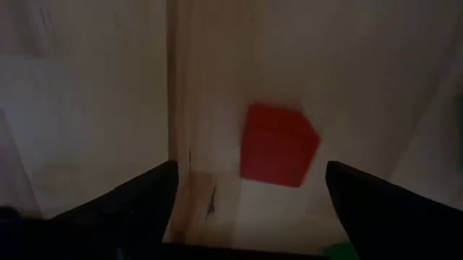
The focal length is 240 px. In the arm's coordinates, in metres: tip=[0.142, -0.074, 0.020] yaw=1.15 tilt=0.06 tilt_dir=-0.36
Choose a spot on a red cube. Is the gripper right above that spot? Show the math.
Red cube: pixel (278, 144)
Where the gripper would land: (253, 164)
Offset right in the picture: about 0.012 m
Offset up in the picture: about 0.012 m
Picture right, in the arm's axes = (cos(yaw), sin(yaw)) = (cos(1.15), sin(1.15)) = (0.408, 0.913)
Picture up, in the arm's axes = (-sin(yaw), cos(yaw)) = (-0.913, 0.408)
Move = offset right * picture right + offset up * picture up = 0.012 * (0.408, 0.913) + 0.012 * (-0.913, 0.408) = (-0.006, 0.016) m
Target = tip + move = (0.142, -0.074) + (-0.006, 0.016) = (0.136, -0.058) m
Length of the move = sqrt((-0.006)^2 + 0.016^2) = 0.017 m
Lined up (within 0.02 m)? 0.017 < 0.02, so yes
